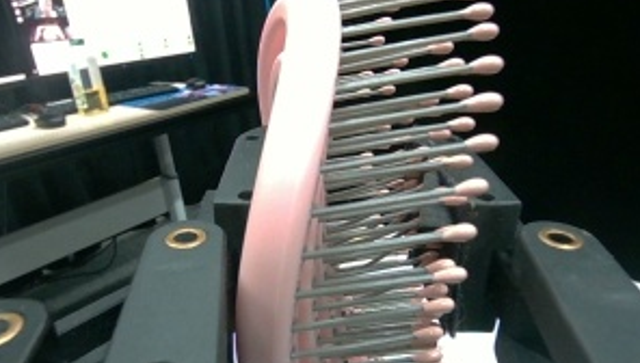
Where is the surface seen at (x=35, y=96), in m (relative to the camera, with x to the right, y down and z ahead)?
(-0.896, -0.270, 1.463)

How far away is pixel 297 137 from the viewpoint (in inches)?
2.94

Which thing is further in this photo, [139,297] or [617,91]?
[617,91]

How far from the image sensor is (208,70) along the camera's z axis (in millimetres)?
2302

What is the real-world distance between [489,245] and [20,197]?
1.94 meters

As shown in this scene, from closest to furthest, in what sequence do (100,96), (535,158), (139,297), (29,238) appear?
(139,297) < (535,158) < (100,96) < (29,238)

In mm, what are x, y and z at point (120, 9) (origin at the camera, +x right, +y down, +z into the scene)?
(-658, -566, 1533)

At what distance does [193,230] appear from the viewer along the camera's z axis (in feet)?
0.26

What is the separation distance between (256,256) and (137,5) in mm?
1725

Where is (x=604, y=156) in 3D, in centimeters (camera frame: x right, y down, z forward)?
(64.8, -5.7, 107.0)

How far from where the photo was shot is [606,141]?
106.0cm

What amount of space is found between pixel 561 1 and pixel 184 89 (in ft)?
3.68

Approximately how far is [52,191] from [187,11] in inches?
33.31

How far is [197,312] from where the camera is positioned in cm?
6.1

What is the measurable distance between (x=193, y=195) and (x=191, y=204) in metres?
0.05

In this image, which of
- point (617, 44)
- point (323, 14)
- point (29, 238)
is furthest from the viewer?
point (29, 238)

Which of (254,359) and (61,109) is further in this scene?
(61,109)

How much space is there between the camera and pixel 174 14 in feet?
5.49

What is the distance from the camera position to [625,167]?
1050 millimetres

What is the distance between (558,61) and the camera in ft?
3.53

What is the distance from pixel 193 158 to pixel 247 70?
0.55 m

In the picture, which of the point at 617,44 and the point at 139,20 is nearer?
the point at 617,44

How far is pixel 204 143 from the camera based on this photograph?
2356 millimetres
